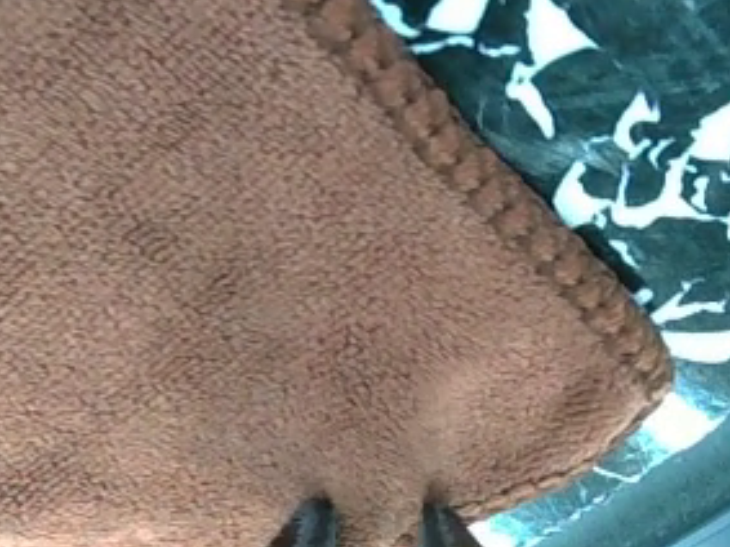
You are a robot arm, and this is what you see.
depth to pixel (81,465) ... 13.5cm
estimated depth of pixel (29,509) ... 14.0cm
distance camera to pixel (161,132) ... 10.7cm
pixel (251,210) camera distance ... 11.3cm
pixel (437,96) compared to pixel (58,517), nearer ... Pixel (437,96)
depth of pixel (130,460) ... 13.5cm
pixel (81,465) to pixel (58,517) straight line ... 1.2cm
